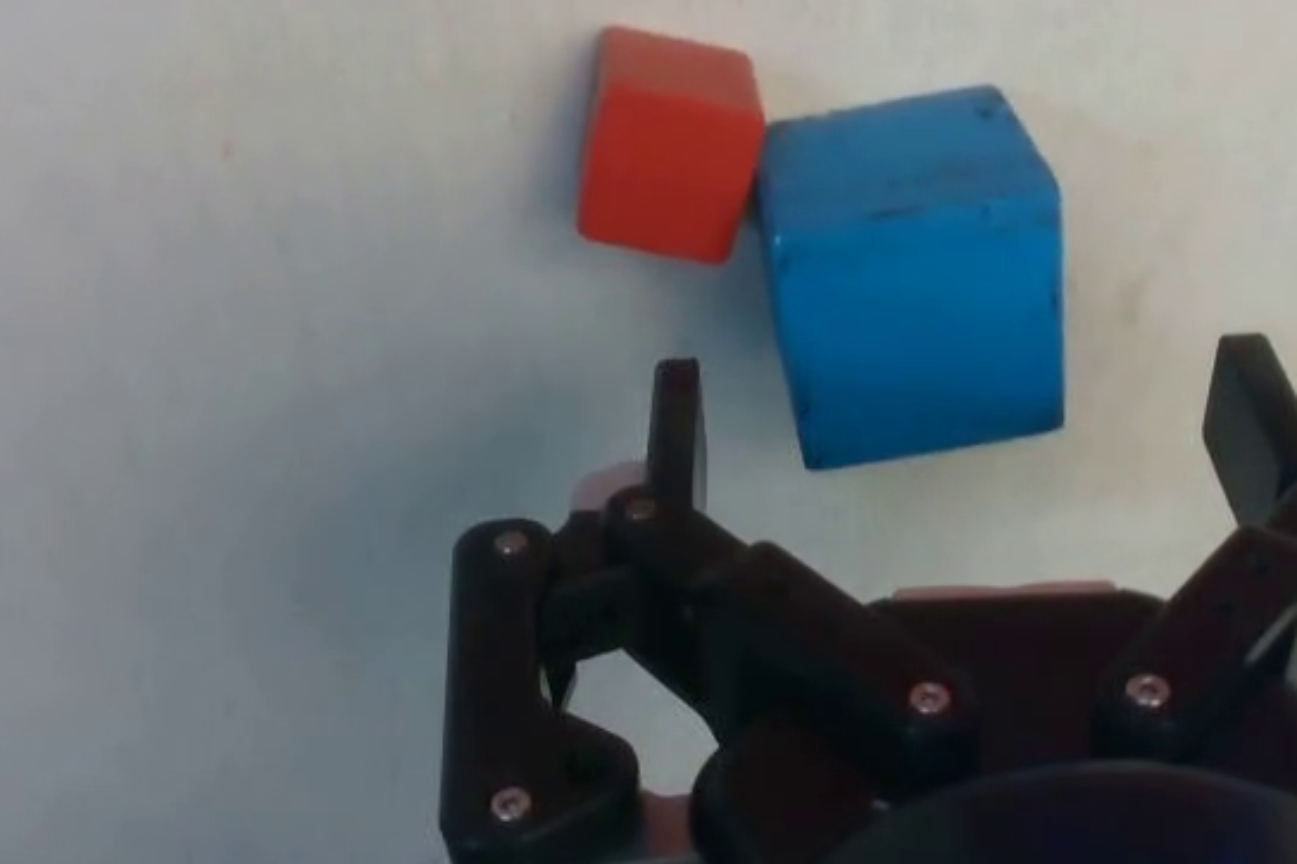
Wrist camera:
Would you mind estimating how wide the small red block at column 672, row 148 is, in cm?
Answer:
3 cm
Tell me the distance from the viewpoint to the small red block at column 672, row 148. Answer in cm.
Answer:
25 cm
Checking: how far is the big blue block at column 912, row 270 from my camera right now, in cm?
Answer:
25 cm
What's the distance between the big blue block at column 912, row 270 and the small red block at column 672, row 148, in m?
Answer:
0.05 m
